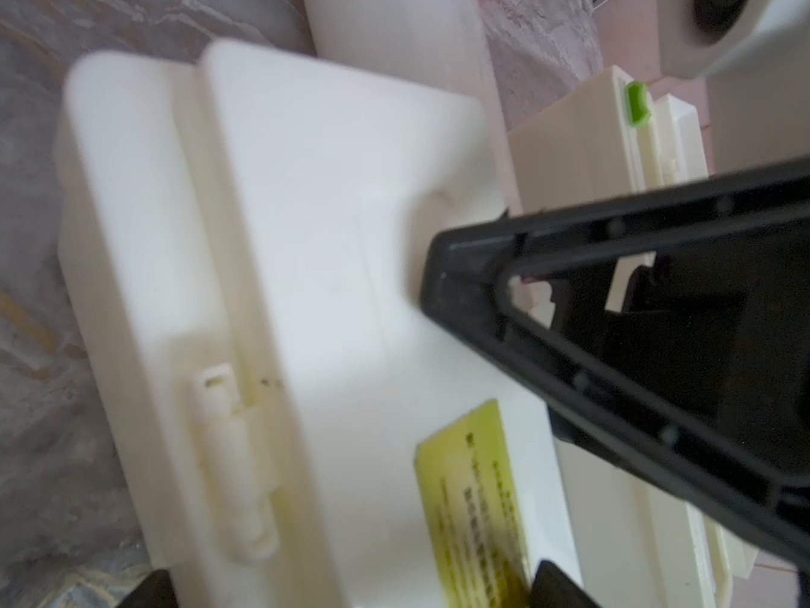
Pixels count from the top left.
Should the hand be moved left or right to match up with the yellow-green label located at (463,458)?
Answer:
Right
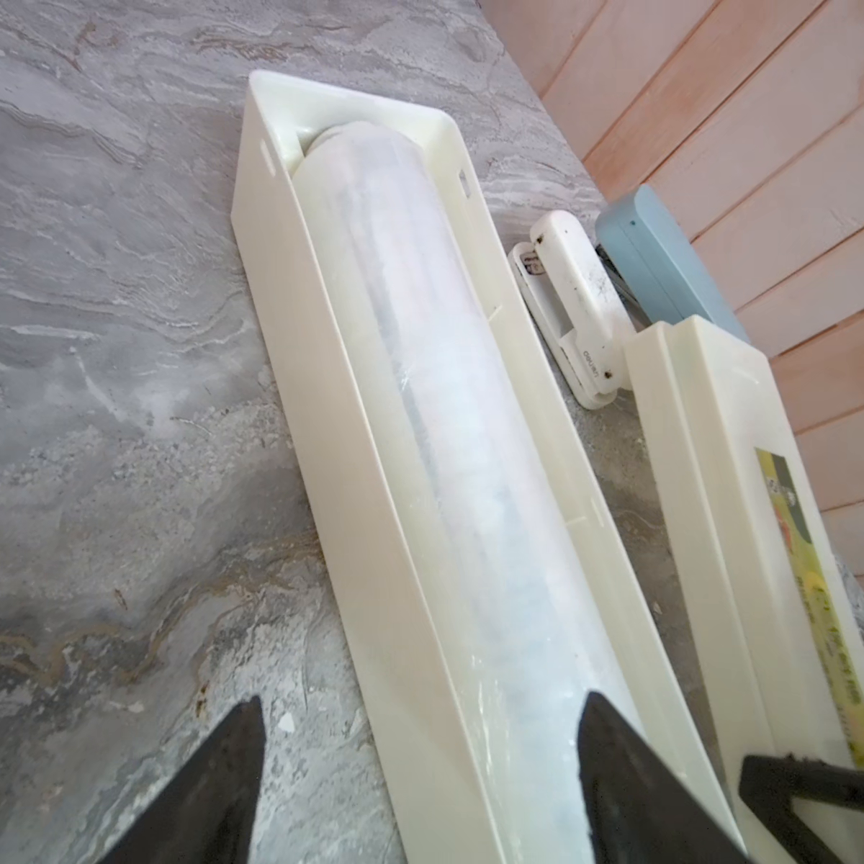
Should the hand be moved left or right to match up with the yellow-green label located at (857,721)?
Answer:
Right
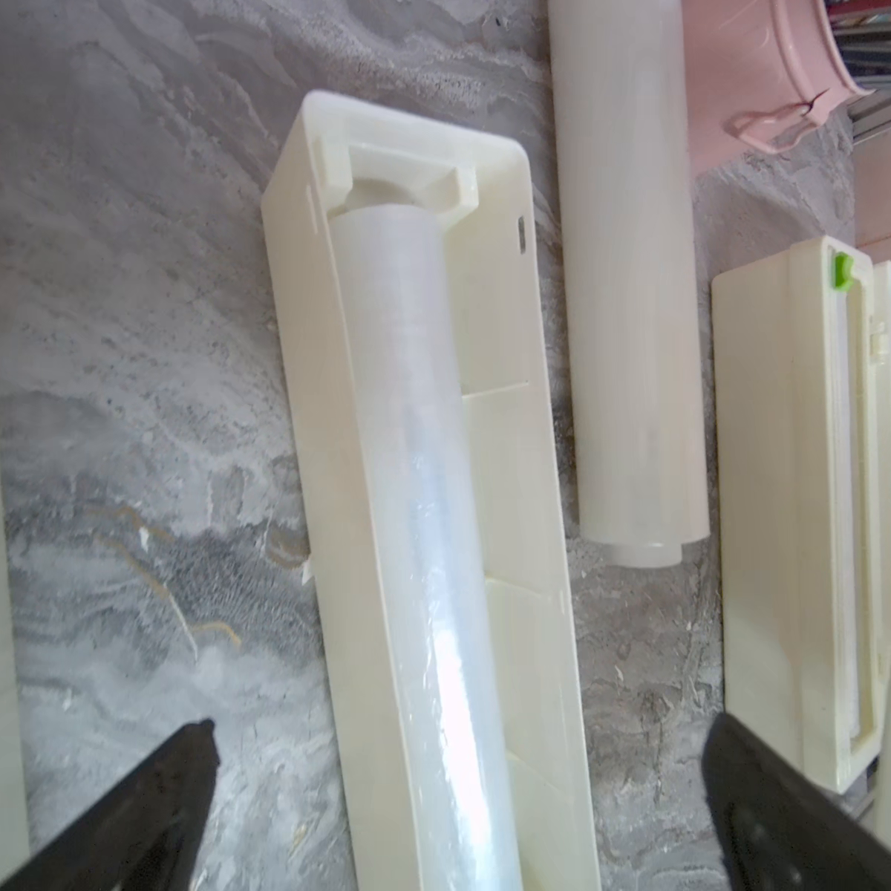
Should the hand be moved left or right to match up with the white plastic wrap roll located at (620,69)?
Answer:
Right
